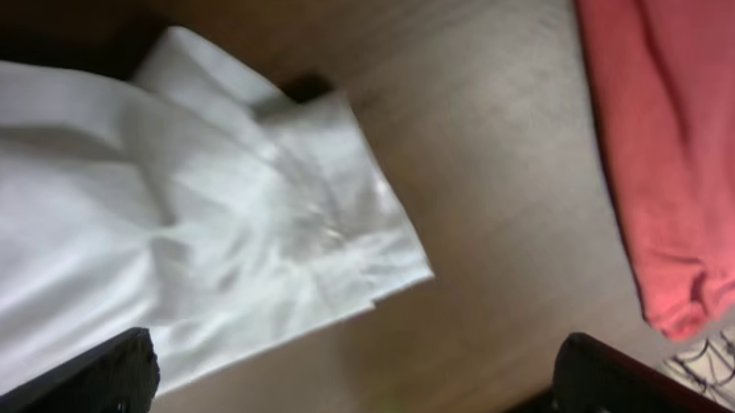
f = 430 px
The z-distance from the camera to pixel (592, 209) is 23.5 centimeters.
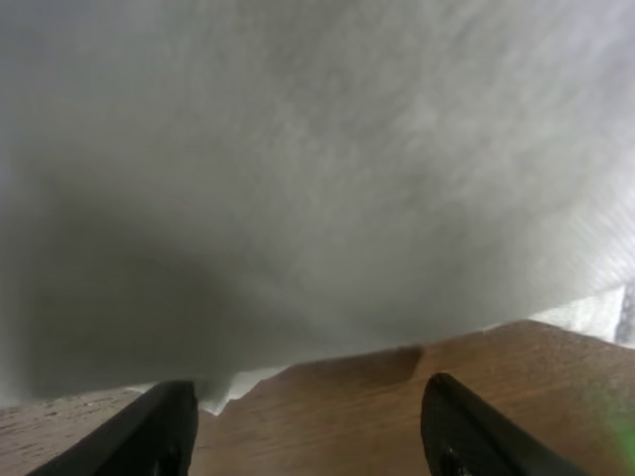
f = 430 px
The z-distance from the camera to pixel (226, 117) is 7.5 centimeters.
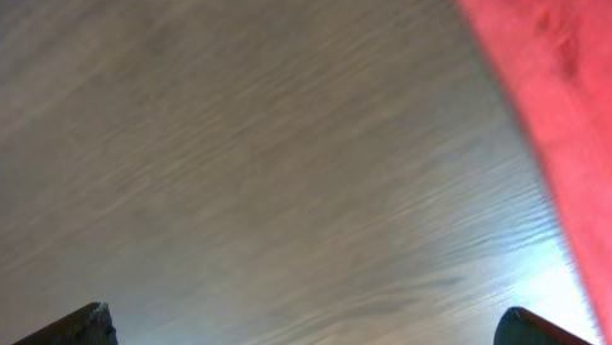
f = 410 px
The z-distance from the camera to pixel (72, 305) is 35.8 centimeters.
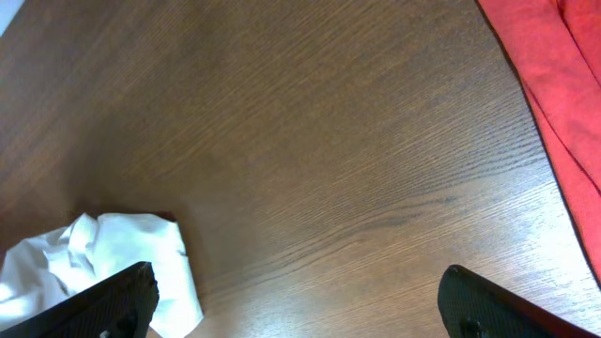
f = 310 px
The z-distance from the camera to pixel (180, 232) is 38.1 centimeters.
